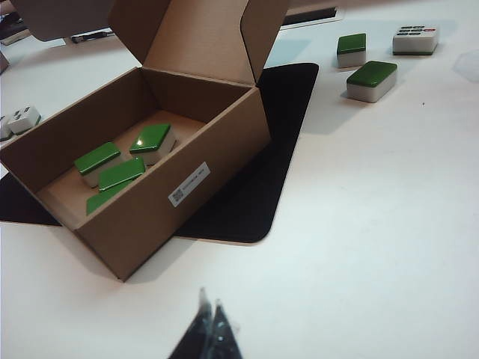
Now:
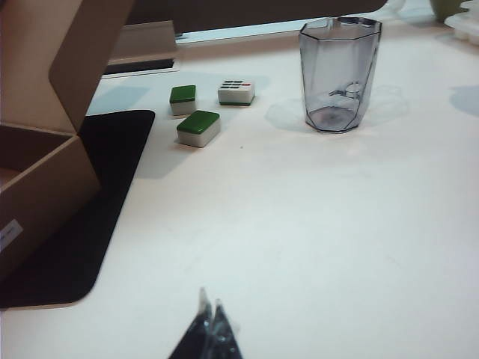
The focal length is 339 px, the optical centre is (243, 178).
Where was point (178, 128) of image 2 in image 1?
[348, 80]
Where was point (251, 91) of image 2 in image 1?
[435, 38]
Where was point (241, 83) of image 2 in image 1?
[423, 28]
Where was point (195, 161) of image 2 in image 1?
[366, 117]
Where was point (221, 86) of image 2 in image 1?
[398, 33]
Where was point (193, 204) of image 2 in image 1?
[366, 163]
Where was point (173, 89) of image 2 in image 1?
[340, 39]
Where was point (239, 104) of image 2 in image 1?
[418, 53]
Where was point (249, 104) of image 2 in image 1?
[431, 53]
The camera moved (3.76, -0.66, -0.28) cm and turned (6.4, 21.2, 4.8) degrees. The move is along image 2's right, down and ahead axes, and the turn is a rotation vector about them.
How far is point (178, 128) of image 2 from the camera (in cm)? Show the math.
Match in image 1: (348, 80)
Lens distortion: small
With the camera's turn undone = (348, 80) rotated by (-6.4, -21.2, -4.8) degrees = (212, 120)
Parallax in x = 212 - 178 = 34 px
Pixels from centre = 212 - 243 = -31 px
Depth = (focal length * move right - pixels from centre * move ahead) / parallax = (339 * 3.76 - (-31) * (-0.28)) / 34 = (1274.64 - 8.68) / 34 = 1265.96 / 34 = 37.2 cm
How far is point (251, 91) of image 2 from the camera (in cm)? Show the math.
Match in image 1: (435, 38)
Lens distortion: small
With the camera's turn undone = (435, 38) rotated by (-6.4, -21.2, -4.8) degrees = (280, 86)
Parallax in x = 280 - 251 = 29 px
Pixels from centre = 280 - 243 = 37 px
Depth = (focal length * move right - pixels from centre * move ahead) / parallax = (339 * 3.76 - 37 * (-0.28)) / 29 = (1274.64 - (-10.36)) / 29 = 1285 / 29 = 44.3 cm
